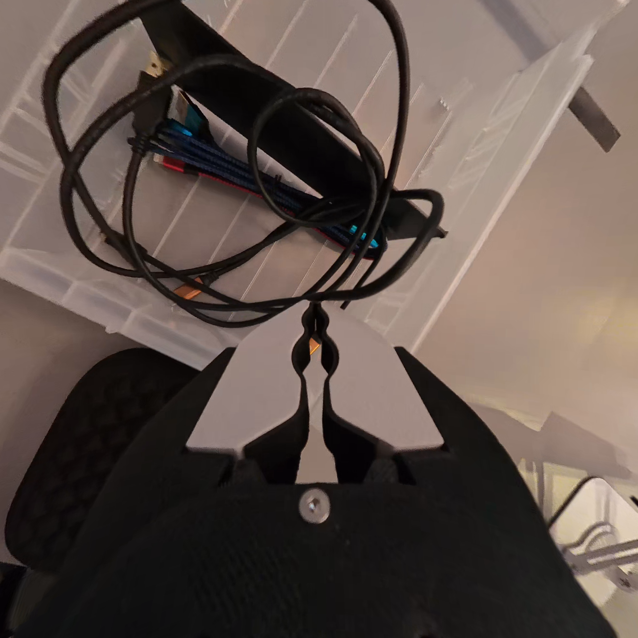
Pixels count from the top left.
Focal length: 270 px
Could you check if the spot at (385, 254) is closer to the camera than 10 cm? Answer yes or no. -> No
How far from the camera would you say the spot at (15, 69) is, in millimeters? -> Somewhere near 104 mm.
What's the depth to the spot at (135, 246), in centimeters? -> Maybe 16.3 cm.
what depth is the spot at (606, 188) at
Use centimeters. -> I'd say 28.4 cm.
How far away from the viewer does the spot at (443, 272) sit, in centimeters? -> Roughly 15.1 cm from the viewpoint.
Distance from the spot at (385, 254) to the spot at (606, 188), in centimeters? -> Looks like 27.5 cm.
